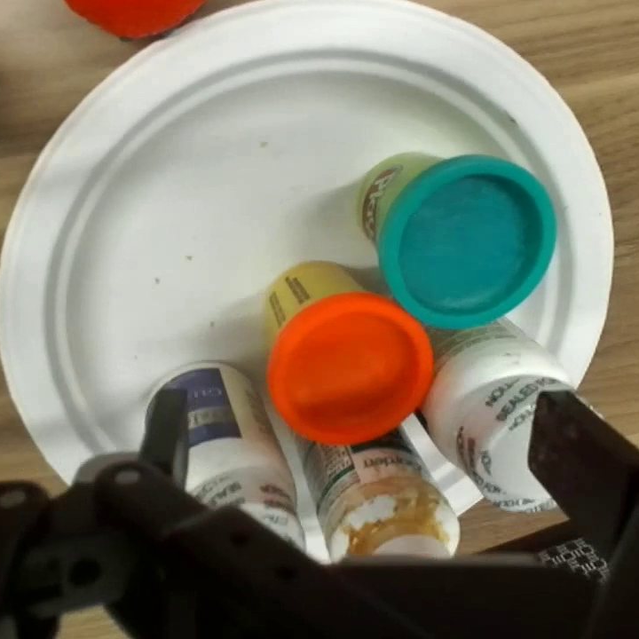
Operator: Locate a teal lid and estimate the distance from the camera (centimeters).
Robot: (467, 239), 19.0 centimetres
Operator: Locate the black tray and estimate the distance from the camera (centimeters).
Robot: not in the image
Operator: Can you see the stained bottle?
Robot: yes
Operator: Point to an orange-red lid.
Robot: (351, 367)
